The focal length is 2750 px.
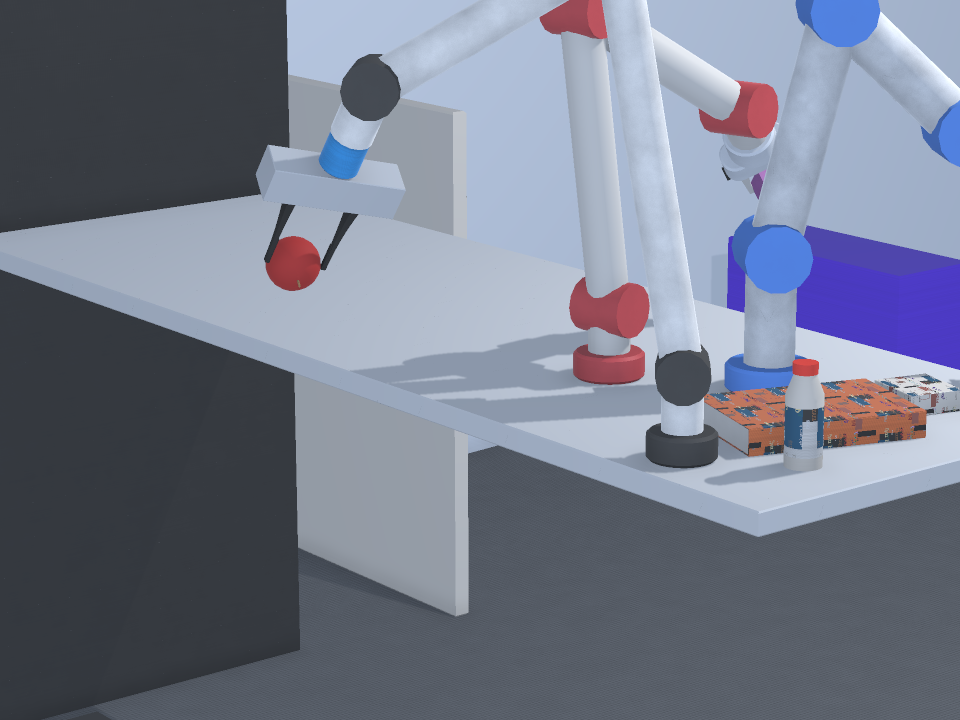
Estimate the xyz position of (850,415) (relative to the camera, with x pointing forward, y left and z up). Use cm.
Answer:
(328.2, -44.2, -6.6)

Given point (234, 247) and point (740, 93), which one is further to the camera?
point (234, 247)

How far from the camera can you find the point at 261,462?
16.051 ft

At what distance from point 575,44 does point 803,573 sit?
224.0cm

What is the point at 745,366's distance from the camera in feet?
11.481

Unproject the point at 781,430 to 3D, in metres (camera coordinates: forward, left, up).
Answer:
(3.241, -0.355, -0.083)

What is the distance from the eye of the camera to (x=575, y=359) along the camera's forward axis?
3.569 metres

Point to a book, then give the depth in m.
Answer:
[843,417], 3.274 m

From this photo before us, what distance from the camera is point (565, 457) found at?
10.778 feet

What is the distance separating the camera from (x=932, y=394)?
3.399 meters

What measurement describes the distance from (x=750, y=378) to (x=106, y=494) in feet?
5.191

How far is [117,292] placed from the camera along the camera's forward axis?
4.066m

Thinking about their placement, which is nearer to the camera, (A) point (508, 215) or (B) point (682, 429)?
(B) point (682, 429)

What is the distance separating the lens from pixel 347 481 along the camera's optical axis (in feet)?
17.742

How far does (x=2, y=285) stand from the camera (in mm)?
4495

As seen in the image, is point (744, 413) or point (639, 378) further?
point (639, 378)

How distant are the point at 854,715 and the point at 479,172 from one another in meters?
1.842

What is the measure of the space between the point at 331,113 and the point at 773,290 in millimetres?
1952
